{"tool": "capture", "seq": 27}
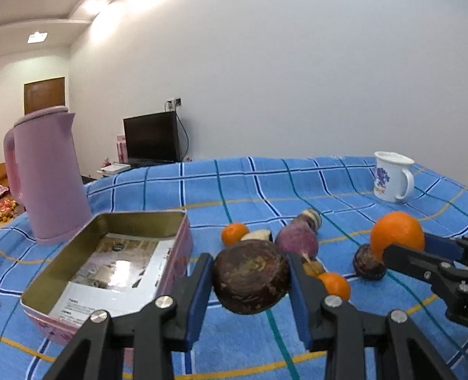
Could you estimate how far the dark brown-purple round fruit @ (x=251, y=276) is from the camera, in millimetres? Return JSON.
{"estimate_mm": 97}
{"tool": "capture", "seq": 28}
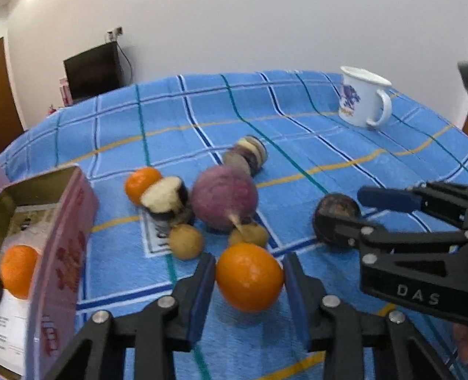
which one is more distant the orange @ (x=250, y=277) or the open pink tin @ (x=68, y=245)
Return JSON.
{"estimate": "open pink tin"}
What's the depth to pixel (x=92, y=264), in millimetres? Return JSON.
{"estimate_mm": 153}
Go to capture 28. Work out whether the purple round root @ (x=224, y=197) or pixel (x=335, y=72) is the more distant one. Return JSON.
{"estimate": "pixel (x=335, y=72)"}
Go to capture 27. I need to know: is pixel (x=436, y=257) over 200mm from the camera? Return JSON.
{"estimate": false}
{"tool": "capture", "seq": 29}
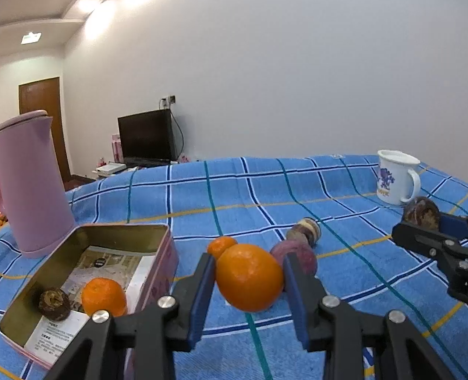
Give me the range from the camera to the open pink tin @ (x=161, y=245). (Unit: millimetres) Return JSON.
{"estimate_mm": 216}
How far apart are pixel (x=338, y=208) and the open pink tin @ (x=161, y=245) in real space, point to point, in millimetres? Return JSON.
{"estimate_mm": 305}
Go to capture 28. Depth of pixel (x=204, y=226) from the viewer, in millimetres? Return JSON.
{"estimate_mm": 183}
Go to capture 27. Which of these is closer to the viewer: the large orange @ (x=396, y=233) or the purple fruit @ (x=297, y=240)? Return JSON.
{"estimate": "large orange"}
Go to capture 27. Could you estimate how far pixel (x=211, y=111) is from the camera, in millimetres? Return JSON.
{"estimate_mm": 1704}
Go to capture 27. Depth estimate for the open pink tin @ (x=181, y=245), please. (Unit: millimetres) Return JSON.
{"estimate_mm": 241}
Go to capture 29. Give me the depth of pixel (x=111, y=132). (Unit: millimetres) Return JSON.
{"estimate_mm": 2407}
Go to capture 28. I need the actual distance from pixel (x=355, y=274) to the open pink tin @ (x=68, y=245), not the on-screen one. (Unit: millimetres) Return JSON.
{"estimate_mm": 221}
